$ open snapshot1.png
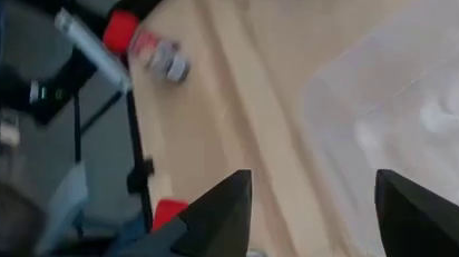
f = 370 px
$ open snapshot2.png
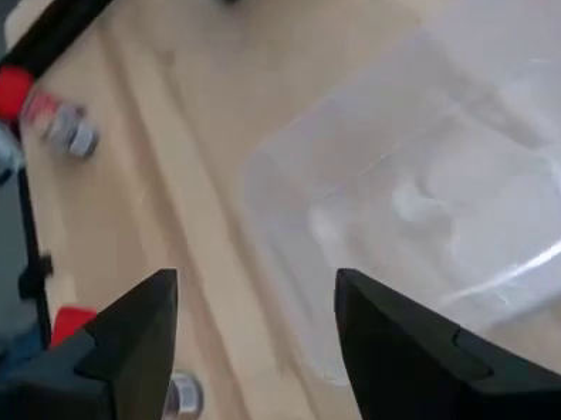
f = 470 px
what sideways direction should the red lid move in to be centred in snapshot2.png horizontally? right
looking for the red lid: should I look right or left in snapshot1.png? left
